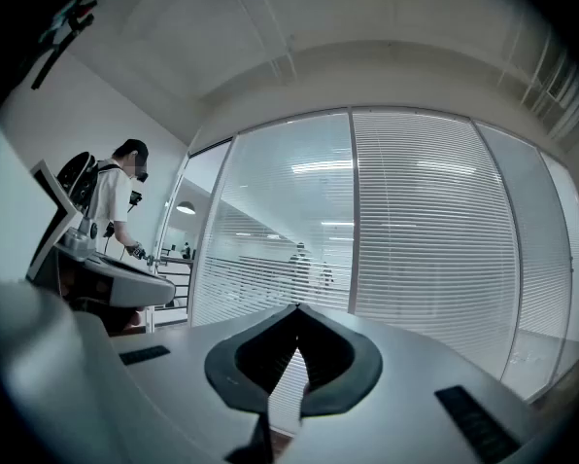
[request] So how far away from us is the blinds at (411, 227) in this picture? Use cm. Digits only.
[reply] 57.7
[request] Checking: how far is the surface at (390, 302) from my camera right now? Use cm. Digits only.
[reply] 54.2
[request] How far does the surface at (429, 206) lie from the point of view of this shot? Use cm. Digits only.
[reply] 55.5
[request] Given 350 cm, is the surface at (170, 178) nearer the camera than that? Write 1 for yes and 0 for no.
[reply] 1
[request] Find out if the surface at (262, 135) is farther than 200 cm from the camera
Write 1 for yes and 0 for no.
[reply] 0
